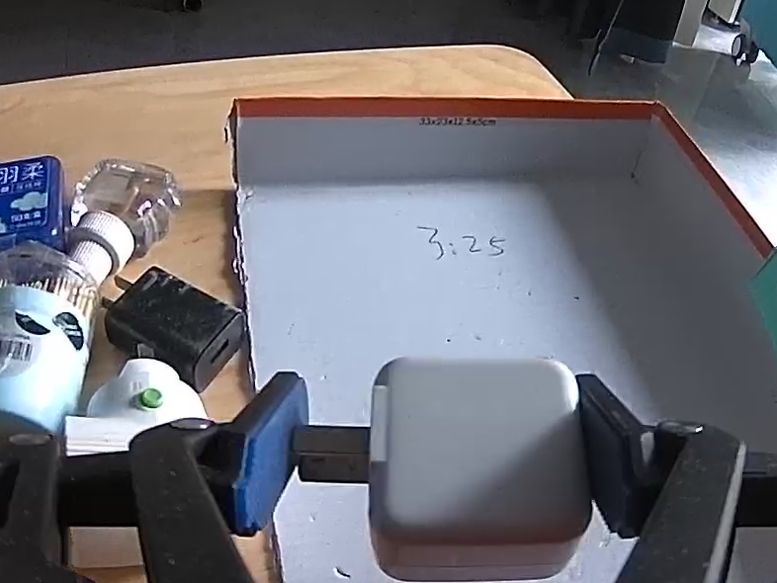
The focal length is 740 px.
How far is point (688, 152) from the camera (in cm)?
36.8
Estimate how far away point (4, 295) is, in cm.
22.6
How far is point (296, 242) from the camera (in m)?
0.331
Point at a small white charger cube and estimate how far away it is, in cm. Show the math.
Position in the image: (477, 446)
Opposite edges: (370, 470), (585, 470)
Size in pixels = 585 - 370 = 215 px
Physical size ≈ 3.6 cm
Distance from the camera = focal length * physical size / size in pixels = 740 * 3.6 / 215 = 12.4 cm
